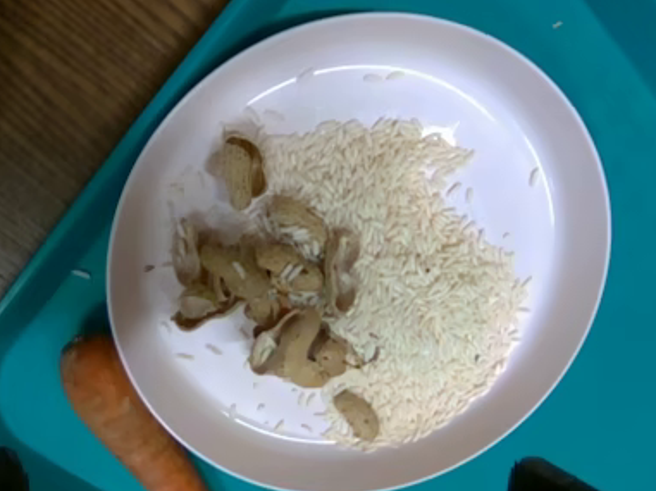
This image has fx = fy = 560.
Question: To bring the orange carrot to the white plate seen at 310,78, is the motion to the right or to the left in the image?
Answer: right

Question: Based on the image, is the white plate seen at 310,78 less than 24 cm across?
Answer: yep

Question: Image question: is the white plate seen at 310,78 up or down from the orange carrot?
Answer: up

